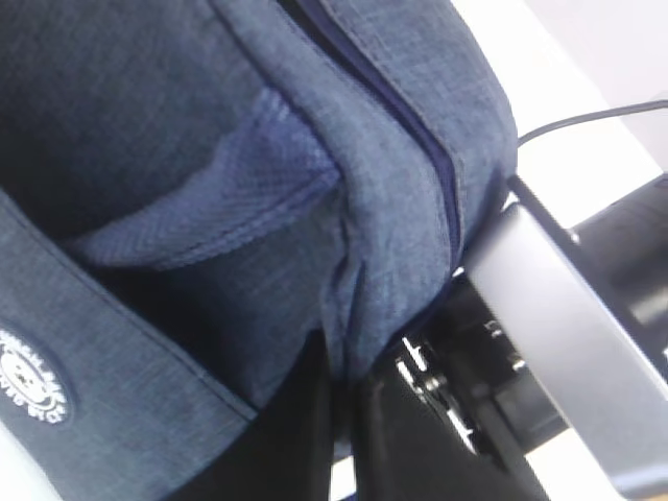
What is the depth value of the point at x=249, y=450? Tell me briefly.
The distance between the lens and the point at x=249, y=450 is 0.073 m.
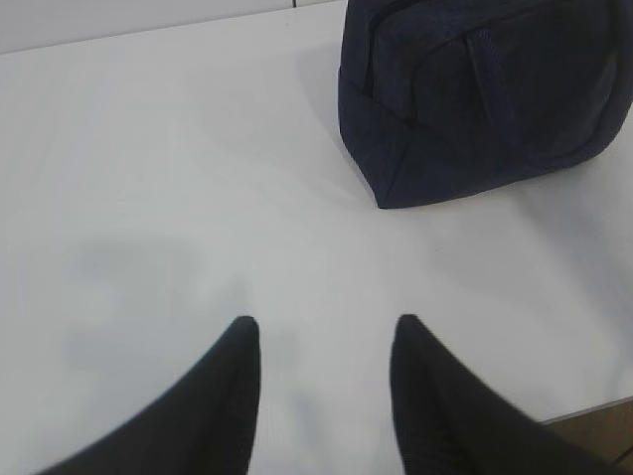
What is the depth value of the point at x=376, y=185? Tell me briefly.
The distance between the lens and the point at x=376, y=185 is 0.428 m.
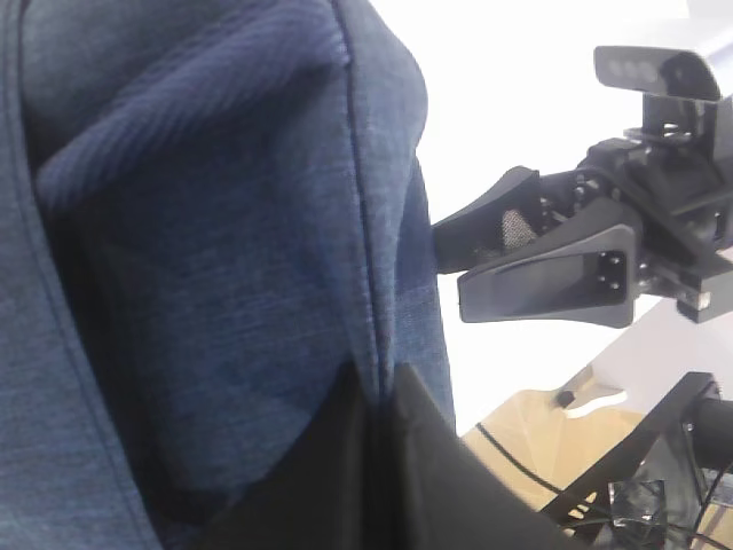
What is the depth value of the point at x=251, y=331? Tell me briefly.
The distance between the lens and the point at x=251, y=331 is 0.108 m.
